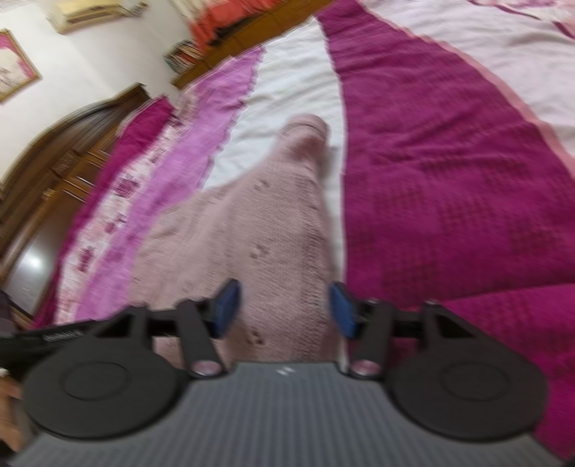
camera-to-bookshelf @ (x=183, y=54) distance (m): 2.253
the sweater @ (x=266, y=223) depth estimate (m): 0.163
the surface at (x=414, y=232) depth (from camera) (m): 0.162
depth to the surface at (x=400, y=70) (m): 0.303
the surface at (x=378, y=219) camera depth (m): 0.188
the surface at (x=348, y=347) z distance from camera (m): 0.141
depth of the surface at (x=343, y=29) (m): 0.673
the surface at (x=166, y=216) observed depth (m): 0.320
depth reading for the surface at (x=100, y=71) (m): 1.507
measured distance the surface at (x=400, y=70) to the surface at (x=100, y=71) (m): 2.293
